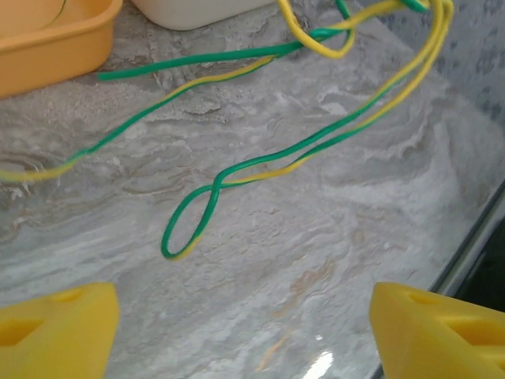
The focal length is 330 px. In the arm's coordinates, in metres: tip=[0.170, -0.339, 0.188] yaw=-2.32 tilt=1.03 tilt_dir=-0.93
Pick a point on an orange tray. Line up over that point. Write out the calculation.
Orange tray: at (25, 47)
Spot straight below the gripper: (175, 350)
Offset right in the image ≈ -0.138 m
Offset up in the image ≈ 0.191 m
Image right, in the arm's axes = (cos(yaw), sin(yaw)) = (cos(-2.32), sin(-2.32)) = (-0.681, -0.732)
Image up, in the arm's axes = (-sin(yaw), cos(yaw)) = (0.732, -0.681)
Move = offset right × image right + offset up × image up = -0.138 × (-0.681, -0.732) + 0.191 × (0.732, -0.681) = (0.234, -0.029) m
Goal = tip + move = (0.170, -0.339) + (0.234, -0.029) = (0.404, -0.368) m
Distance to move = √(0.234² + (-0.029)²) = 0.236 m
Lined up to begin with (within 0.02 m)? 0.236 ≥ 0.02, so no
